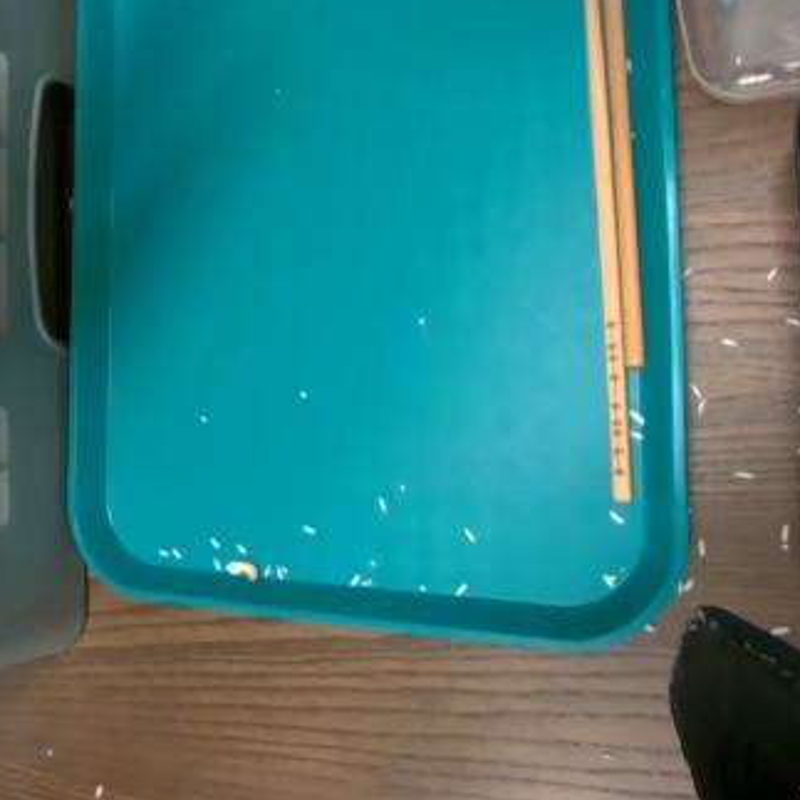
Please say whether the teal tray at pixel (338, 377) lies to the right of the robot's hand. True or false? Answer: true
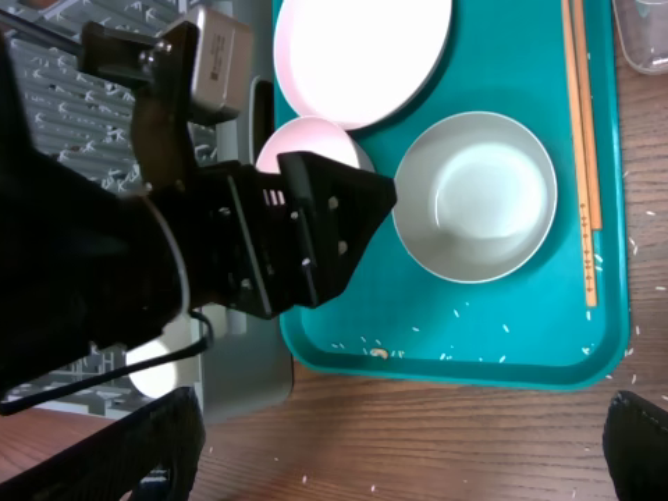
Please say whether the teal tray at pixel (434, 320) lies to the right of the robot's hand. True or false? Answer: true
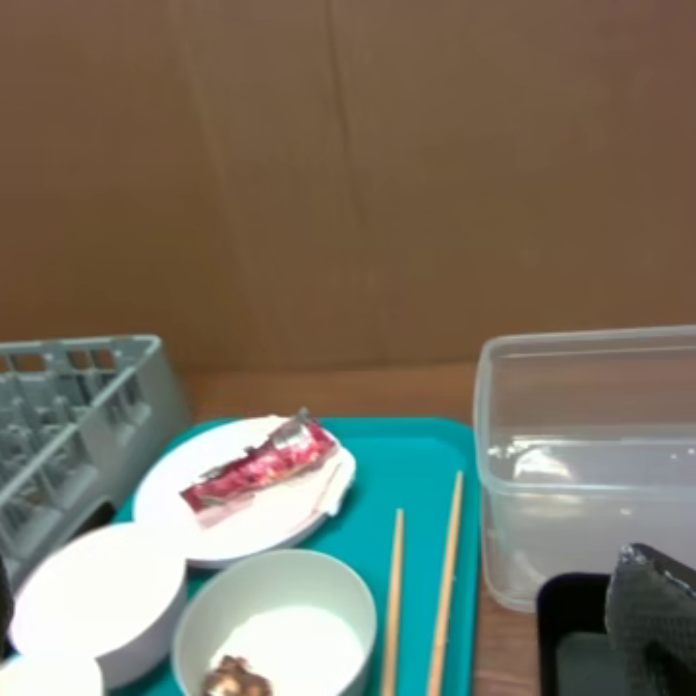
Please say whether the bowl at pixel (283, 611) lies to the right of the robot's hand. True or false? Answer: false
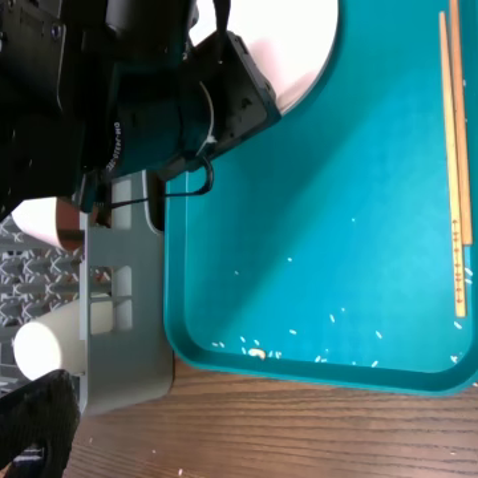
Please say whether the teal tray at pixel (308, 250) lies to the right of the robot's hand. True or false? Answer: true
